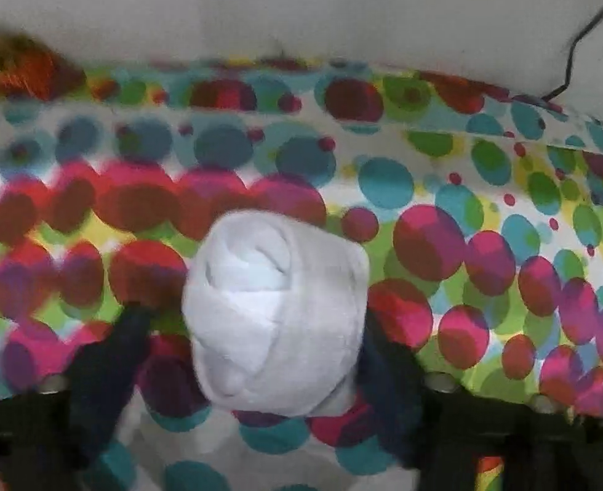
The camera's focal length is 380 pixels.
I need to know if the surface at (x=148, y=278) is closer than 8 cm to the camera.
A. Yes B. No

B.

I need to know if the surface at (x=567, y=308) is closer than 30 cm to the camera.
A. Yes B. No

A.

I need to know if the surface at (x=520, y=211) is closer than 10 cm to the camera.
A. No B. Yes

A.

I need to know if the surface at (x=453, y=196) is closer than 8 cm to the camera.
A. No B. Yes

A.

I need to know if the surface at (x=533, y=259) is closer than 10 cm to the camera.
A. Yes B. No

B.

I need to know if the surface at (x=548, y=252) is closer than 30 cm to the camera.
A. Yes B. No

A.

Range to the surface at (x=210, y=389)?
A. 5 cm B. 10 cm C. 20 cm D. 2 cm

B.

